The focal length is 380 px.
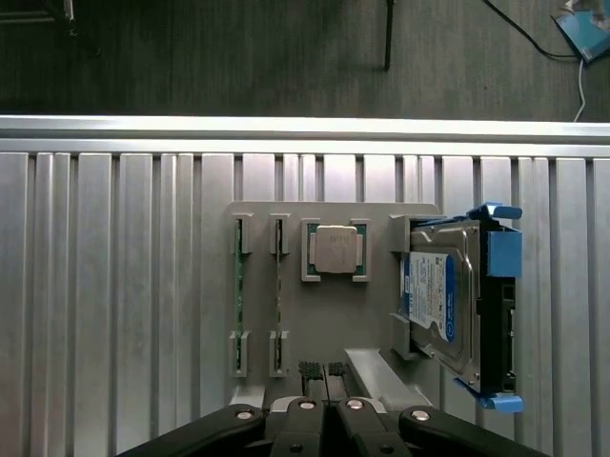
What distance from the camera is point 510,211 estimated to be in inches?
8.21

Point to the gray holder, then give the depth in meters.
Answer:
[372, 315], 0.362 meters

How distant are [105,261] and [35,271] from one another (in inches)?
2.65

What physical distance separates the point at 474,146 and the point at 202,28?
1.152m

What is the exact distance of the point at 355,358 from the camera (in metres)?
0.339

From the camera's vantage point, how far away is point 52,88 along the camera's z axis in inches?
46.74

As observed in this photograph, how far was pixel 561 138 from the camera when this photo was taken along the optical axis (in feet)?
1.263

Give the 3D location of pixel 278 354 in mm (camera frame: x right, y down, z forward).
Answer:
(-23, 110, 338)

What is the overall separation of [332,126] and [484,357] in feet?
0.825

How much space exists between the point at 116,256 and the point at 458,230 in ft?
1.006

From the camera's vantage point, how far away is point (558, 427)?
37.5 centimetres

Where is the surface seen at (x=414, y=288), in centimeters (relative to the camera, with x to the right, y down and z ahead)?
(9.4, 4.8, 32.0)

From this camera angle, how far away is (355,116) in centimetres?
124.1

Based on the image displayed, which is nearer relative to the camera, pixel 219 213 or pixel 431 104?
pixel 219 213

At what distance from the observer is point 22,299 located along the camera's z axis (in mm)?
355

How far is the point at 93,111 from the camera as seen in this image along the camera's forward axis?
1189mm

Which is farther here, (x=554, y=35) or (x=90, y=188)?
(x=554, y=35)

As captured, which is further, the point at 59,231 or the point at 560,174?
the point at 560,174

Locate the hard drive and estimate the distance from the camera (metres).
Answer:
(443, 300), 0.261 metres
